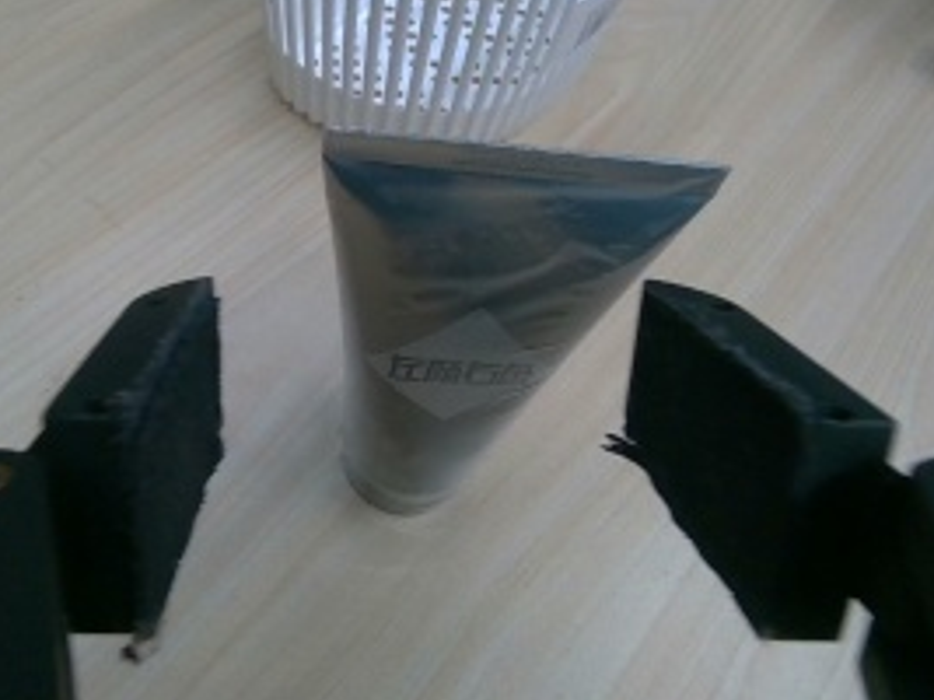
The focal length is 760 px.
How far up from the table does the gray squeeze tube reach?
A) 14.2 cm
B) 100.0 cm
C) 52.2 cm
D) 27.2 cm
A
